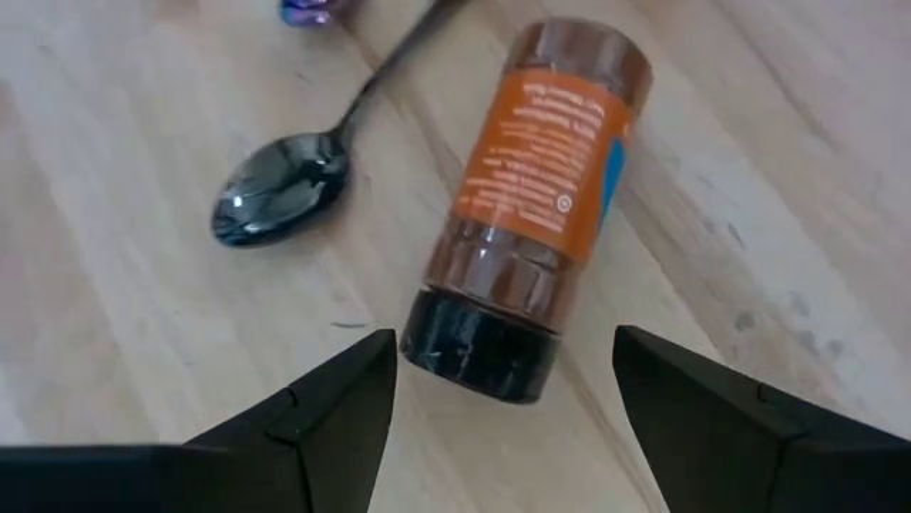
Operator: If I want the fingers aimed exactly at the metal spoon, how do I shift them without going forward? A rough figure will do.
Robot: The sideways and vertical offset from the gripper's axis to the metal spoon is 0.07 m left and 0.03 m up.
Operator: Tell me if the tool tip is pointed at the bottle @ x=514, y=248 with no more than 0.04 m of miss. Return a boolean.
Robot: True
Operator: Please tell me the depth of the metal spoon as seen from the camera. A rough figure will do.
Robot: The camera depth at the metal spoon is 0.16 m.
